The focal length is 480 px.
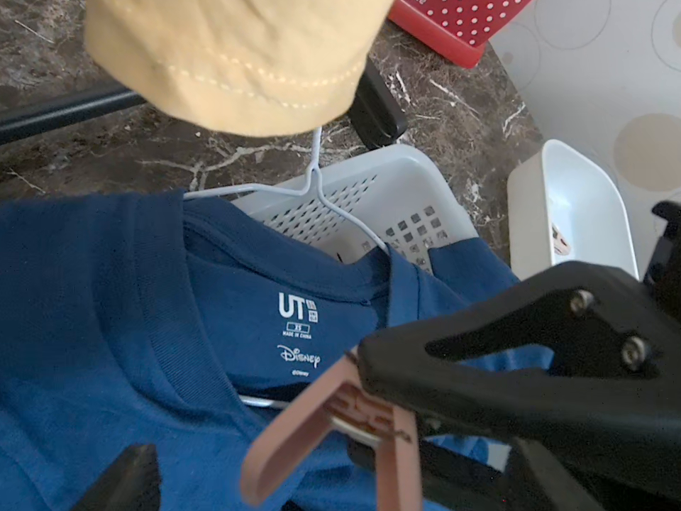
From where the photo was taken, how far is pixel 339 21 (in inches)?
3.85

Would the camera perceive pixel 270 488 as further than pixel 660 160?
No

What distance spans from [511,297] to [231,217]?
149 mm

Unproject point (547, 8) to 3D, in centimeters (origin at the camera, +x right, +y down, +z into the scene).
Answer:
(31.0, -34.7, 68.5)

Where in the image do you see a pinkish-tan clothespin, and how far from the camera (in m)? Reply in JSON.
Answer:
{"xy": [298, 435], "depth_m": 0.109}

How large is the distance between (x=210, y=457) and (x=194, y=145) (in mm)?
240

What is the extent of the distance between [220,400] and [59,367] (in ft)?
0.213

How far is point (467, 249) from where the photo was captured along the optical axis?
370 mm

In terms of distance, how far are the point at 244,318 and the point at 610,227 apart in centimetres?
56.3

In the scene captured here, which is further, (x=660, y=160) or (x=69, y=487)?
(x=660, y=160)

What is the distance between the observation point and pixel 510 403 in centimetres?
10.6

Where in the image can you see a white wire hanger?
(314, 176)

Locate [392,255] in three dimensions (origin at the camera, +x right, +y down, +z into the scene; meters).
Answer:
(0.033, -0.002, 0.312)

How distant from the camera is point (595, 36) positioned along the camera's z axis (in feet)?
2.156

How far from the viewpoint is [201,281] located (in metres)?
0.219

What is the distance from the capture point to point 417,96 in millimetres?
562

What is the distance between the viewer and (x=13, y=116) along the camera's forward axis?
0.931ft

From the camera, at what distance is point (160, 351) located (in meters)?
0.203

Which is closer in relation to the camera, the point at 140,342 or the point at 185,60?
the point at 185,60
